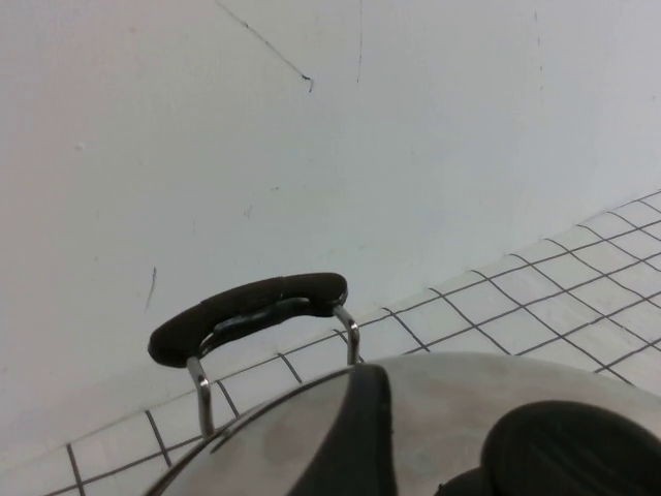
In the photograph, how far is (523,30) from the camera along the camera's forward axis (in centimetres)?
46.0

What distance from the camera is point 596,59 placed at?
20.47 inches

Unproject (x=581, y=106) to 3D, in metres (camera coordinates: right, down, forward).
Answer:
(0.220, -0.129, 0.543)

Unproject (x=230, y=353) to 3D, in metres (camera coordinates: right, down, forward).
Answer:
(-0.072, 0.074, 0.470)

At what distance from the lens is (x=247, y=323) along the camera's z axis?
254 mm

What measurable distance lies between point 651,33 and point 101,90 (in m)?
0.47

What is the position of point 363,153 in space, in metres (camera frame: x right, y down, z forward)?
(0.025, -0.071, 0.429)

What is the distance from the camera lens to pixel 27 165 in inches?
12.22

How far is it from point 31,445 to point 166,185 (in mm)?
184

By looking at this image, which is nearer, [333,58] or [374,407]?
[374,407]

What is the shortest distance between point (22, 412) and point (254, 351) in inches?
6.58

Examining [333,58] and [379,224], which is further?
[379,224]

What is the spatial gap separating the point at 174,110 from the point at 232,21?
5.7 centimetres

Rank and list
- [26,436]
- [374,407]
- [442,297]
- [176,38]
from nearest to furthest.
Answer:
1. [374,407]
2. [176,38]
3. [26,436]
4. [442,297]

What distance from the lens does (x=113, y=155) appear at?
33.2 centimetres

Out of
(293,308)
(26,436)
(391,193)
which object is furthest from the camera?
(391,193)

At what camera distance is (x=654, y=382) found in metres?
0.46

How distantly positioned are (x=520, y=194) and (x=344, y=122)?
22.4 centimetres

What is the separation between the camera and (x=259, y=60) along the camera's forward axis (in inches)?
13.96

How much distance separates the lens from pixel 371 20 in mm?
386

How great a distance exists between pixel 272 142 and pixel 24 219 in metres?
0.14

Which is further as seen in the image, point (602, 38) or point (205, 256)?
point (602, 38)

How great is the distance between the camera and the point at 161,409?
1.440 ft
